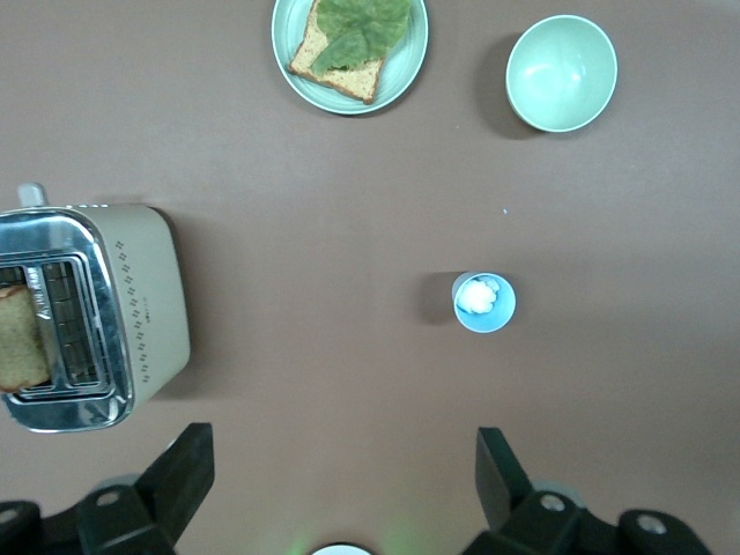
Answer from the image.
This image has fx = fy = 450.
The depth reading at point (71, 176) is 62.5 cm.
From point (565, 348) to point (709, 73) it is 41.7 cm.
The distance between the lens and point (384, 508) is 71.2 cm.
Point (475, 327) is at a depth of 58.9 cm.
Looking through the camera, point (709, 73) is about 59.5 cm away.
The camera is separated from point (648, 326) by 65.6 cm.
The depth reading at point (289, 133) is 61.3 cm.
